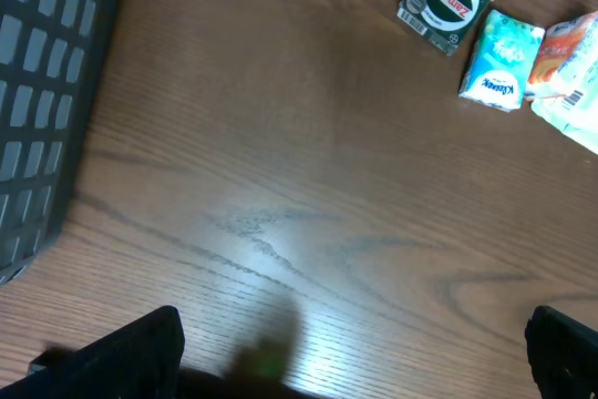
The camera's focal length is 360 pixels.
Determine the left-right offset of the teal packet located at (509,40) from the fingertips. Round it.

0.14 meters to the right

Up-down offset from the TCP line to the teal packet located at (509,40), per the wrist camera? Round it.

0.06 meters up

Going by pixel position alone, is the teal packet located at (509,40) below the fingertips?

no

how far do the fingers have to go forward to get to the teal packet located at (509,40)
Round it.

0.27 meters

